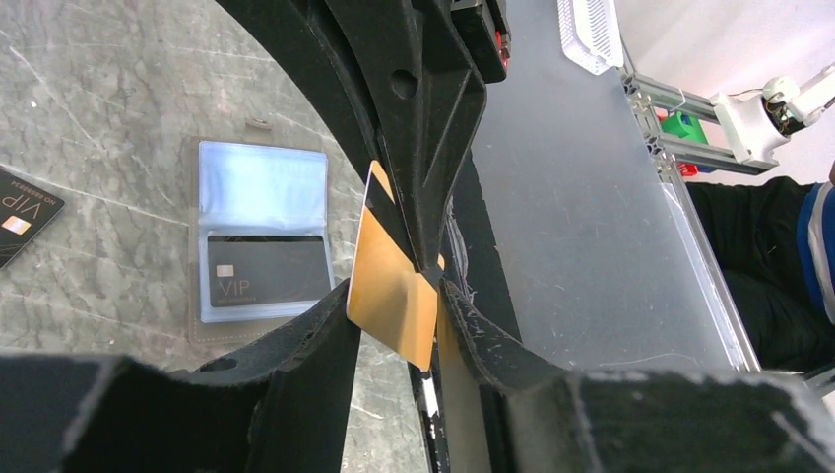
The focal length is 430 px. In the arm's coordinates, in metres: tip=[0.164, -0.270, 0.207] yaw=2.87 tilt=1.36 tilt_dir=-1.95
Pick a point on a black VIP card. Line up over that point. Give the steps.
Black VIP card: at (266, 271)
Going straight down, the gripper lands at: (396, 290)
Gap right in the picture: about -0.026 m
Gap up in the picture: about 0.062 m
Picture right, in the arm's axes = (cos(yaw), sin(yaw)) = (cos(2.87), sin(2.87)) = (-0.963, 0.268)
Picture up, in the arm's axes = (-sin(yaw), cos(yaw)) = (-0.268, -0.963)
Move = gap right * picture right + gap up * picture up = -0.026 * (-0.963, 0.268) + 0.062 * (-0.268, -0.963) = (0.008, -0.067) m
New position = tip + move = (0.164, -0.270) + (0.008, -0.067) = (0.172, -0.337) m
Length of the move = sqrt(0.008^2 + (-0.067)^2) = 0.067 m
Lined up before moving (within 0.02 m)? 0.067 >= 0.02, so no
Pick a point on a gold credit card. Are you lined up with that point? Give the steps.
Gold credit card: at (388, 295)
Going straight down, the gripper lands at: (396, 290)
Gap right in the picture: about -0.004 m
Gap up in the picture: about -0.004 m
Picture right, in the arm's axes = (cos(yaw), sin(yaw)) = (cos(2.87), sin(2.87)) = (-0.963, 0.268)
Picture up, in the arm's axes = (-sin(yaw), cos(yaw)) = (-0.268, -0.963)
Move = gap right * picture right + gap up * picture up = -0.004 * (-0.963, 0.268) + (-0.004) * (-0.268, -0.963) = (0.005, 0.003) m
New position = tip + move = (0.164, -0.270) + (0.005, 0.003) = (0.169, -0.267) m
Length of the move = sqrt(0.005^2 + 0.003^2) = 0.006 m
Lined up (within 0.02 m)? 0.006 < 0.02, so yes
